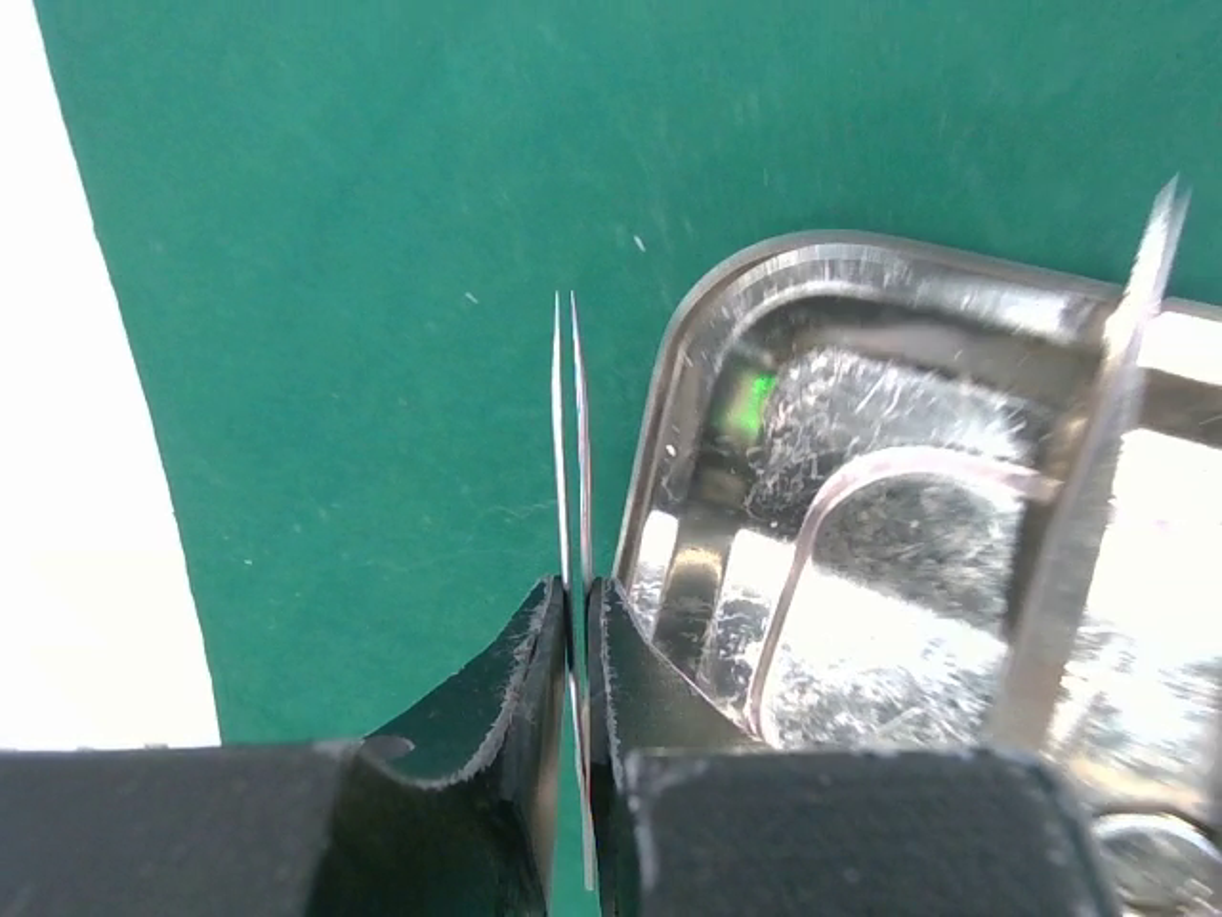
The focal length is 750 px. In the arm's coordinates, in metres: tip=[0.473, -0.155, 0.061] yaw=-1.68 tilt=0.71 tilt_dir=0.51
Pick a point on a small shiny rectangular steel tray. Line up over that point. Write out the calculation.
Small shiny rectangular steel tray: pixel (871, 386)
Spot straight below the gripper: (647, 534)
Offset right in the picture ≈ 0.047 m
Offset up in the picture ≈ 0.039 m
Picture right, in the arm's axes = (cos(yaw), sin(yaw)) = (cos(-1.68), sin(-1.68)) = (-0.109, -0.994)
Picture up, in the arm's axes = (-sin(yaw), cos(yaw)) = (0.994, -0.109)
Move = offset right × picture right + offset up × picture up = 0.047 × (-0.109, -0.994) + 0.039 × (0.994, -0.109) = (0.034, -0.051) m
Goal = tip + move = (0.473, -0.155) + (0.034, -0.051) = (0.507, -0.206) m
Length of the move = √(0.034² + (-0.051)²) = 0.061 m
Lined up to begin with (within 0.02 m)? 0.061 ≥ 0.02, so no
